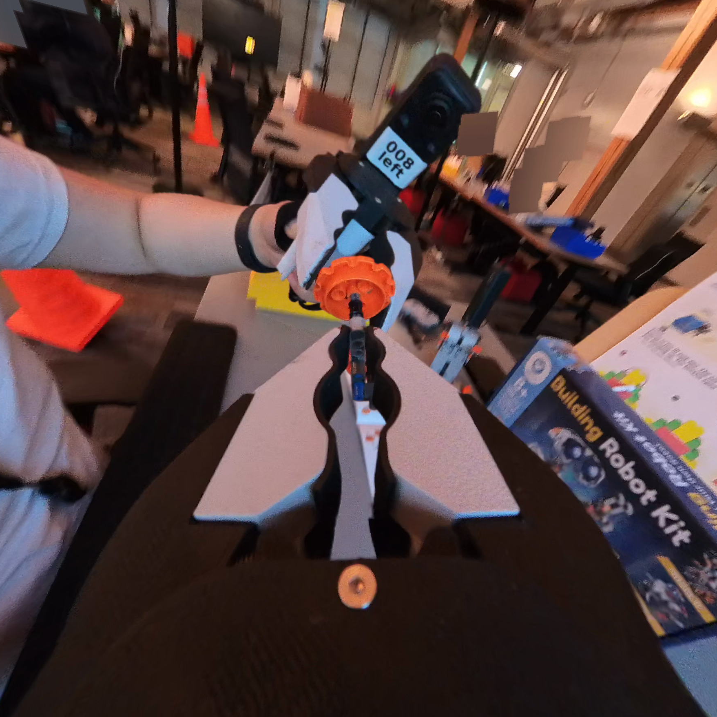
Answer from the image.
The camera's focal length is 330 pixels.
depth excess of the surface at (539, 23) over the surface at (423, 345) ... 4.09 metres
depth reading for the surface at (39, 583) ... 0.30 metres
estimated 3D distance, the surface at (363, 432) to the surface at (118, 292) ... 1.73 metres
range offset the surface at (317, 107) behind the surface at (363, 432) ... 1.98 metres
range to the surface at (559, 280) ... 2.42 metres
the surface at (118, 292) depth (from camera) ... 1.67 metres
